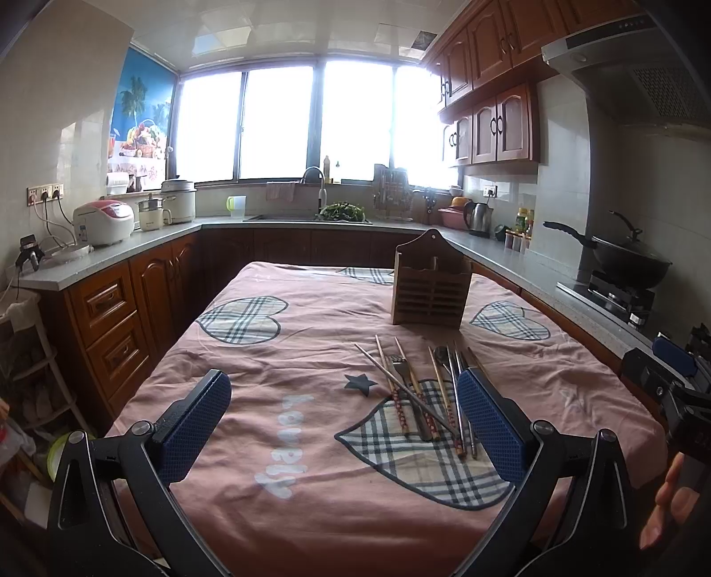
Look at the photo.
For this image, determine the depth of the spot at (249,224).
~1.547 m
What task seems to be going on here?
Putting chopsticks and utensils into a holder.
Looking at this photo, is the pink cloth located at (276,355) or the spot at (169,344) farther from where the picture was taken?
The spot at (169,344)
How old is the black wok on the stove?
Can't tell from the photo.
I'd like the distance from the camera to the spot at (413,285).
~0.498 m
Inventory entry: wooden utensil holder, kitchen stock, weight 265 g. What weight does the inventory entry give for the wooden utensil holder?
The entry gives its weight as 265 g.
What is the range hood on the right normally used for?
Drawing away cooking smoke and steam.
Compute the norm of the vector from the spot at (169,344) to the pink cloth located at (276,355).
~1.182 m
